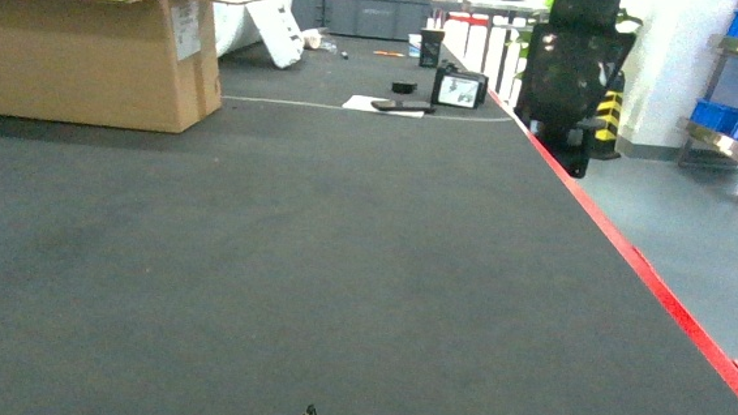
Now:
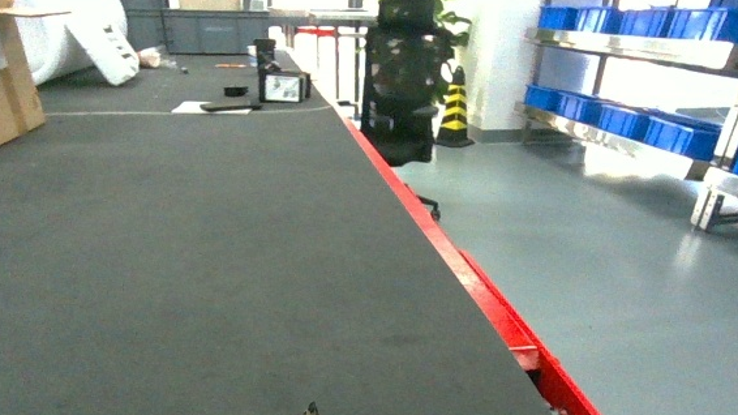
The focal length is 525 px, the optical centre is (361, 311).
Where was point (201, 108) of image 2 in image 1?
[373, 106]
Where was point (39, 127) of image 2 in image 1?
[215, 112]
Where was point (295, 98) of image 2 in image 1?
[469, 103]
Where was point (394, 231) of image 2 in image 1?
[631, 310]
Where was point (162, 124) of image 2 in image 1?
[335, 121]
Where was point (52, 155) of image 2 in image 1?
[232, 149]
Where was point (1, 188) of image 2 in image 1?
[189, 185]
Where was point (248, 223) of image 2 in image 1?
[453, 270]
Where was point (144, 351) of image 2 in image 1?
out of view
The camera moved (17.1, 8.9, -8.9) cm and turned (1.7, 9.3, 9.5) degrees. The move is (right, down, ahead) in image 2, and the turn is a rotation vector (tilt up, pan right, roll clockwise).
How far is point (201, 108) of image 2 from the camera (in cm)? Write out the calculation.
Same point in image 1: (373, 106)
Lens distortion: small
Corrected for the turn = (373, 106) rotated by (-1.7, -9.3, -9.5) degrees = (255, 129)
Parallax in x = 255 - 201 = 54 px
Pixels from centre = 255 - 361 = -106 px
Depth = (focal length · move right - pixels from centre · move ahead) / parallax = (525 · 17.1 - (-106) · (-8.9)) / 54 = (8977.5 - 943.4) / 54 = 8034.1 / 54 = 148.8 cm
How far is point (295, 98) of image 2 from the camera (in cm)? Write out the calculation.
Same point in image 1: (469, 103)
Lens distortion: small
Corrected for the turn = (469, 103) rotated by (-1.7, -9.3, -9.5) degrees = (349, 116)
Parallax in x = 349 - 295 = 54 px
Pixels from centre = 349 - 361 = -12 px
Depth = (focal length · move right - pixels from centre · move ahead) / parallax = (525 · 17.1 - (-12) · (-8.9)) / 54 = (8977.5 - 106.8) / 54 = 8870.7 / 54 = 164.3 cm
